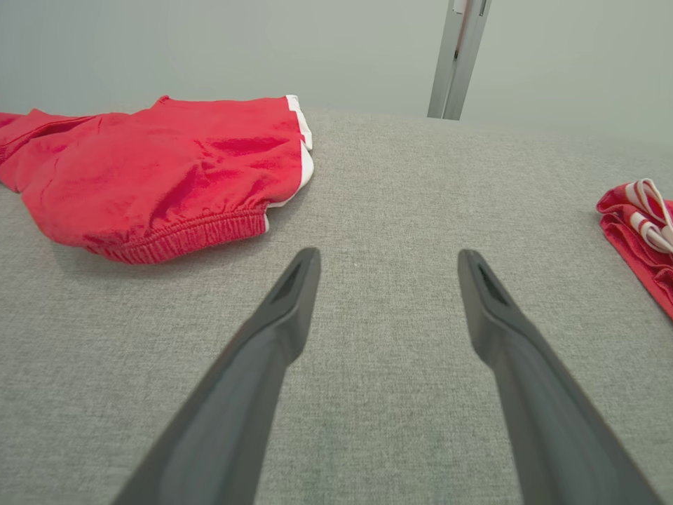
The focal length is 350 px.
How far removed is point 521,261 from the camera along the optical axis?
22.5 cm

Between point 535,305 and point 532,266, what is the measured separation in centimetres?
3.4

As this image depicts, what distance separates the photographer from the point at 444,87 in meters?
0.70

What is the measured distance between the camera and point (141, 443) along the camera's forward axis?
0.512 feet

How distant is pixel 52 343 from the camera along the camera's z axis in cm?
18.6

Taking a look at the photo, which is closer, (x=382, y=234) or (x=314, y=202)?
(x=382, y=234)

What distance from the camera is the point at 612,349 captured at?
18.1cm

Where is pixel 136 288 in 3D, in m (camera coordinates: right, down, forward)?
(-0.113, 0.020, 0.208)

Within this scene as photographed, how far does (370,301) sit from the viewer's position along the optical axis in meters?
0.20

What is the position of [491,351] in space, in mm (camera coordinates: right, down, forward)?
(37, 23, 77)

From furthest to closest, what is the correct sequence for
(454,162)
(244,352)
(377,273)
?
(454,162) → (377,273) → (244,352)

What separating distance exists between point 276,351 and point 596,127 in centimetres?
94.4

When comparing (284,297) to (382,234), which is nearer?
(284,297)

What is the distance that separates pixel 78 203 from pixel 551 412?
0.23m

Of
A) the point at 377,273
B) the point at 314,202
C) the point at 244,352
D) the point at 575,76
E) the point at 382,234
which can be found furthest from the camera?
the point at 575,76

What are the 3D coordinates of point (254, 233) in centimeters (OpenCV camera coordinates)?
(-5.0, -1.2, 21.9)

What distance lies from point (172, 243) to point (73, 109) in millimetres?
824

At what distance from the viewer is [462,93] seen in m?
0.70

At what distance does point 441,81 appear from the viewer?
0.69m

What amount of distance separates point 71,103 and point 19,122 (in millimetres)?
592

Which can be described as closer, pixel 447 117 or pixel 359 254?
pixel 359 254

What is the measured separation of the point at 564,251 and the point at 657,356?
0.285 ft

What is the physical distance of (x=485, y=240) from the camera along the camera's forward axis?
23.9cm
